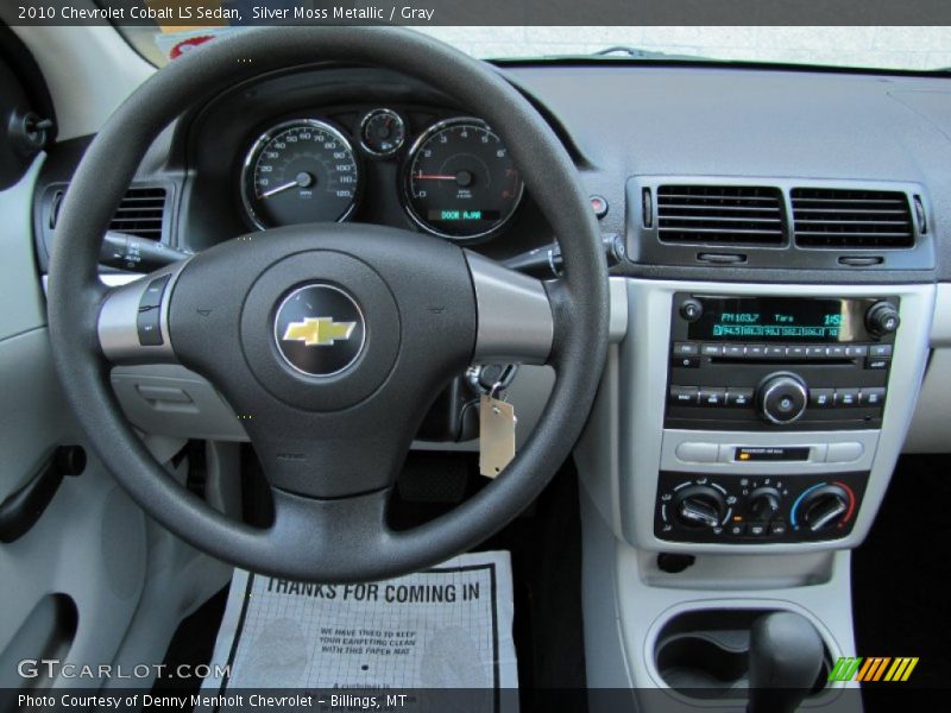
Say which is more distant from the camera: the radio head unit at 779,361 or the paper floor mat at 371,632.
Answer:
the paper floor mat
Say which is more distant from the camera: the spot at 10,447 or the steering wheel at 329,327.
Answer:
the spot at 10,447
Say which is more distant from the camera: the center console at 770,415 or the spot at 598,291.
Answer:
the center console at 770,415
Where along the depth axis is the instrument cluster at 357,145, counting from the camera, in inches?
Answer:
43.2 in
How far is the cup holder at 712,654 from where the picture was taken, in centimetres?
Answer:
119.3 cm
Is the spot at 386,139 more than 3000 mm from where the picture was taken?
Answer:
no
